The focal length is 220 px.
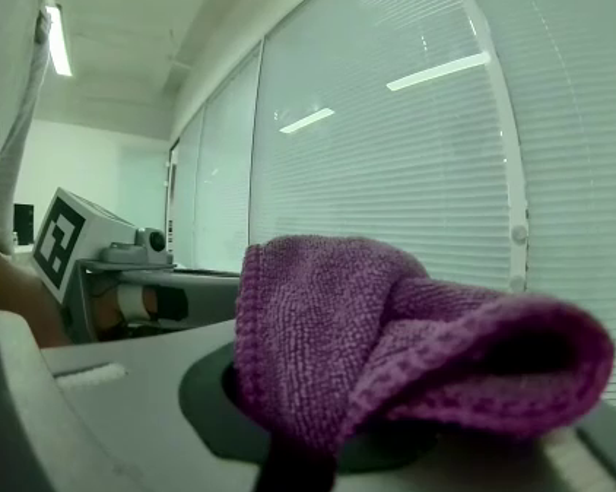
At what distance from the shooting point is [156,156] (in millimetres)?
3203

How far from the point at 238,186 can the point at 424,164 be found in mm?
1050

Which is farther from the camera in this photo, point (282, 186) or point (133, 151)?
point (133, 151)

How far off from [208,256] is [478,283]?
1.734 metres

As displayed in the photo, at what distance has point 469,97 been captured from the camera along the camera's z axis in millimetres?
378

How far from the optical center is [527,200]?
0.329 m

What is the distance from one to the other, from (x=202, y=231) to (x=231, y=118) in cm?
95.7

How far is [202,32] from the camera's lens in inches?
70.25

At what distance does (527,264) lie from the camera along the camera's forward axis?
1.127ft

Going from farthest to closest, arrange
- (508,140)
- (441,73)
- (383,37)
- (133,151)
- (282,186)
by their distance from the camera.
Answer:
(133,151)
(282,186)
(383,37)
(441,73)
(508,140)

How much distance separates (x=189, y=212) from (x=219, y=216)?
2.850 ft

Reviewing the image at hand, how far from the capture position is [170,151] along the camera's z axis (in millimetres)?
3310

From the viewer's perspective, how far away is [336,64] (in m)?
0.659

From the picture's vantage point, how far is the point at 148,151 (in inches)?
121.64

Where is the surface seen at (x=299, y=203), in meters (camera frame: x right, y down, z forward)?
(-0.034, -0.169, 0.871)

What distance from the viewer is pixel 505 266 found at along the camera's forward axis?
39.5 cm

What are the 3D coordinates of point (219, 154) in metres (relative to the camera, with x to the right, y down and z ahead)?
(-0.673, -0.660, 1.493)

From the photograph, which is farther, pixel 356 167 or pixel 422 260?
pixel 356 167

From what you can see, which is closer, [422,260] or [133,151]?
[422,260]

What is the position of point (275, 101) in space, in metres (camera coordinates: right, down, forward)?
(-0.181, -0.720, 0.953)

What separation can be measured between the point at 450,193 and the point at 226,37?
2.381 meters

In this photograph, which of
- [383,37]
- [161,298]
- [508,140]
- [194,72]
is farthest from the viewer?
[194,72]

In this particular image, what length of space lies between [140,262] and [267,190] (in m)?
0.927
